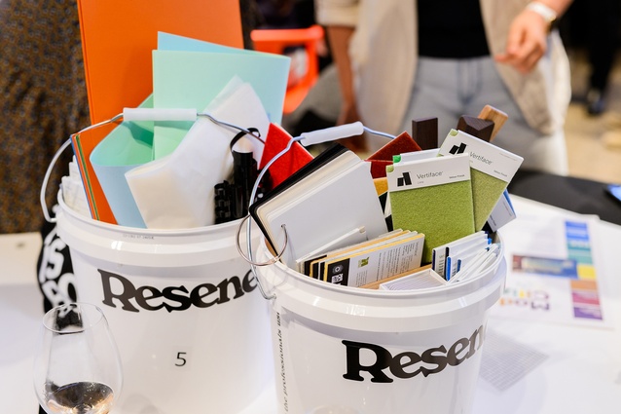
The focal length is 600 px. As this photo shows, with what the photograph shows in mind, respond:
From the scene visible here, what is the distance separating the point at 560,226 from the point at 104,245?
0.91 metres

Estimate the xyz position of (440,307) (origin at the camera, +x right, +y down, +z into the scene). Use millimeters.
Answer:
(113, 87, 519)

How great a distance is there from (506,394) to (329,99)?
1996 mm

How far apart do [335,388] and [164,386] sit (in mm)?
227

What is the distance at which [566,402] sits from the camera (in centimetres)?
75

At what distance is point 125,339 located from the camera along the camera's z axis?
66 centimetres

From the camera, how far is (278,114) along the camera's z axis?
0.81 meters

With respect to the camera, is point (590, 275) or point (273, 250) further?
point (590, 275)

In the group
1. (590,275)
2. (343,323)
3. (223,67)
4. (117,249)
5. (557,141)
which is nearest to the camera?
(343,323)

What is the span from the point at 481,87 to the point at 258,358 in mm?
1212

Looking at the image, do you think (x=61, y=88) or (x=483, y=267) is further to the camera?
(x=61, y=88)

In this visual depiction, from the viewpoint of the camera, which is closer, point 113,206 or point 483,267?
point 483,267

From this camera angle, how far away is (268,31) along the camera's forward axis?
3137 mm

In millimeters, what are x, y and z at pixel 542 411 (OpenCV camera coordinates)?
(285, 251, 733)

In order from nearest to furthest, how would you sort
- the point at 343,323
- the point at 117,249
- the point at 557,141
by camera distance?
1. the point at 343,323
2. the point at 117,249
3. the point at 557,141

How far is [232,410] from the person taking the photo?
0.72 meters

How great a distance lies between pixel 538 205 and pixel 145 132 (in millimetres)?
883

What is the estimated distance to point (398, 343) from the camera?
0.52 metres

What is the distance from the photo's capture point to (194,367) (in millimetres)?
669

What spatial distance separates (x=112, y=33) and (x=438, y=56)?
1.16 m

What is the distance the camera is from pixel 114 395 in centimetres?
62

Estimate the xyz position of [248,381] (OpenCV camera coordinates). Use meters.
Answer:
(-0.07, 0.21, 0.72)

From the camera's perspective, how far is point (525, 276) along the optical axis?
1.03 metres
